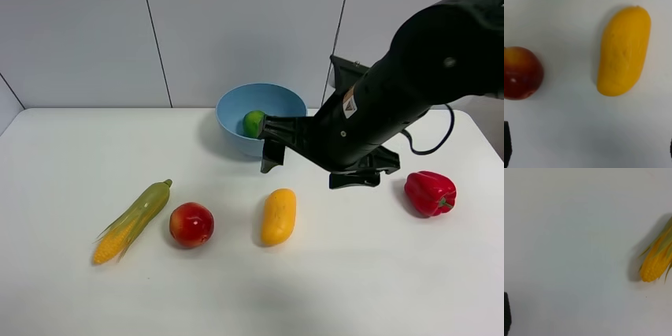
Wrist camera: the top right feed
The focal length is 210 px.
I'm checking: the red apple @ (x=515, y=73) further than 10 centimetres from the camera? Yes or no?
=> Yes.
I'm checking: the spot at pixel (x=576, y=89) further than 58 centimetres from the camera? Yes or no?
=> No.
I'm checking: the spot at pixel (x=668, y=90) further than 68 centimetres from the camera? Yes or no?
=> No.
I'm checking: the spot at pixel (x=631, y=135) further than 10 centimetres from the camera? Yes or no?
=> Yes.
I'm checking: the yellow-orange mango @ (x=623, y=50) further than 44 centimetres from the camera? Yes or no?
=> No.
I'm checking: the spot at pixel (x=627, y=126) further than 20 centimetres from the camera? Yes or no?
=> Yes.
